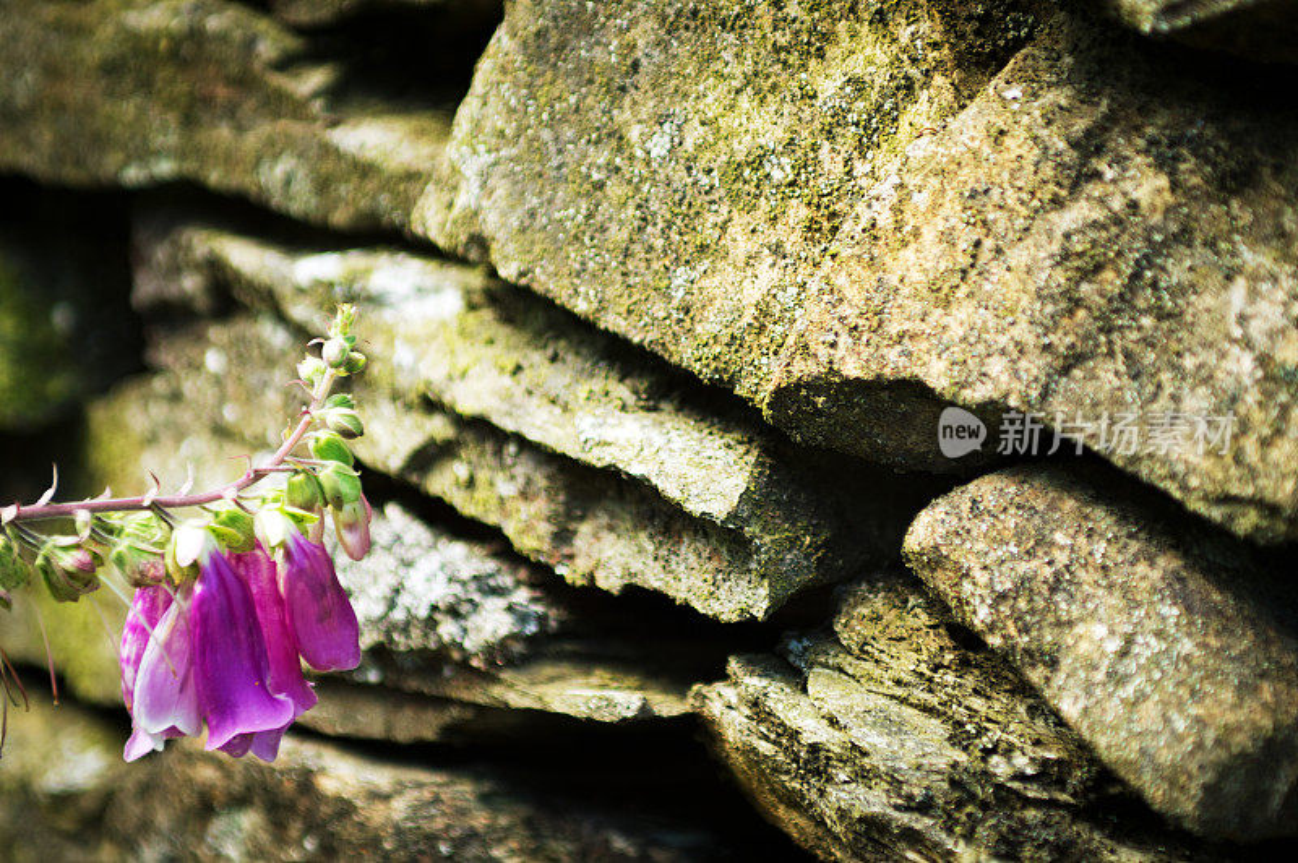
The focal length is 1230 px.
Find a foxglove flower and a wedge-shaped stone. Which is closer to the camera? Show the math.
Foxglove flower: pixel (231, 657), depth ≈ 28.3 cm
Wedge-shaped stone: pixel (563, 432), depth ≈ 37.3 cm
Comparison: 28.3 < 37.3
Closer to the camera: foxglove flower
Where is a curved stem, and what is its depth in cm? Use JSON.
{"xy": [200, 497], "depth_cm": 28.5}
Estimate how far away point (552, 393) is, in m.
0.38
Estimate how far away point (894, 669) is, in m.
0.34
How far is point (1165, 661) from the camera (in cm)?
29.2
